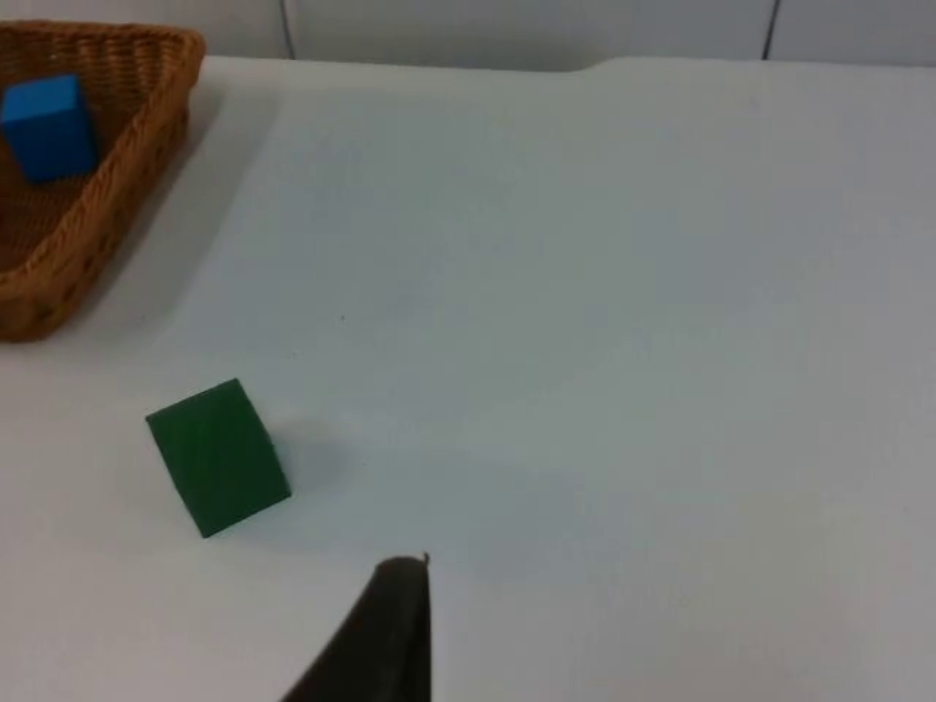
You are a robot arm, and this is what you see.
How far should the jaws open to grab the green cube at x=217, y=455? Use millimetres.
around 49 millimetres
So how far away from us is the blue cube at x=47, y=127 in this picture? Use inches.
around 24.3 inches
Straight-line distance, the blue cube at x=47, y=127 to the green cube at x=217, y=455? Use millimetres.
around 325 millimetres
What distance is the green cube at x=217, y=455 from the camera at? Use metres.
around 0.432 metres
